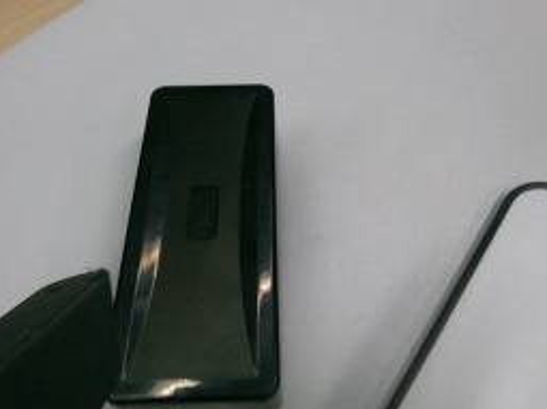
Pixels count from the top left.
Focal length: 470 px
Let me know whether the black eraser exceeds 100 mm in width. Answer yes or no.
no
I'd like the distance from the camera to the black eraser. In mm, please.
149
